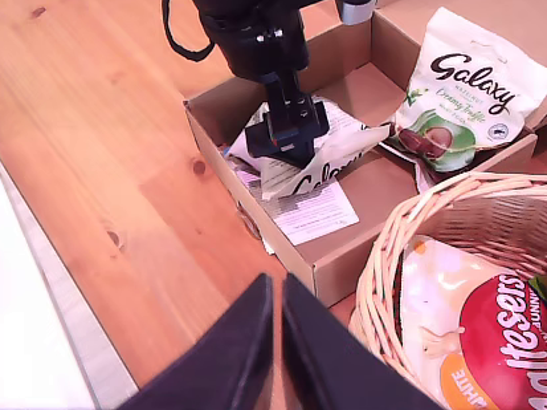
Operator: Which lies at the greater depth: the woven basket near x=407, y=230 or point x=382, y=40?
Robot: Point x=382, y=40
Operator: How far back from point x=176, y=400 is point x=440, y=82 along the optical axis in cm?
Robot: Approximately 40.4 centimetres
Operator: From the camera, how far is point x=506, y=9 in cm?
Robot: Approximately 54.5 centimetres
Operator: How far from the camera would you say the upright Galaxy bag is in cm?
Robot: Approximately 47.4 centimetres
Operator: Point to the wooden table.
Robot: x=48, y=59
